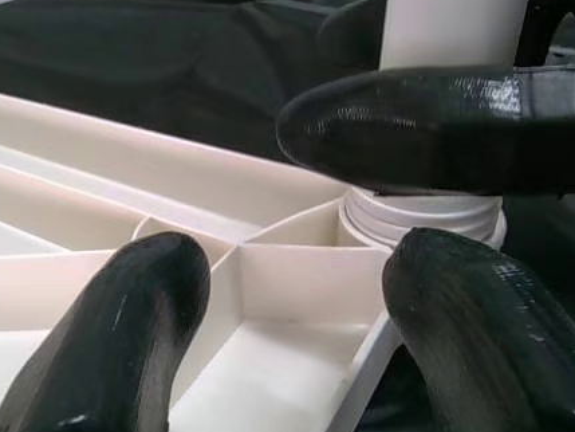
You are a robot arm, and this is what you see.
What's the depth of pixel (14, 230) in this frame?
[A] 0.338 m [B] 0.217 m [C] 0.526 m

[B] 0.217 m

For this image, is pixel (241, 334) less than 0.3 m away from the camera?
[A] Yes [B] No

[A] Yes

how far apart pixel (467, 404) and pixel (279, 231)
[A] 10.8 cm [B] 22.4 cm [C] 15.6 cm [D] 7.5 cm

[A] 10.8 cm

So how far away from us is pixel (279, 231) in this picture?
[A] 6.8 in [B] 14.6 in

[A] 6.8 in

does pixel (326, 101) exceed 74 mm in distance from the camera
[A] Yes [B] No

[A] Yes

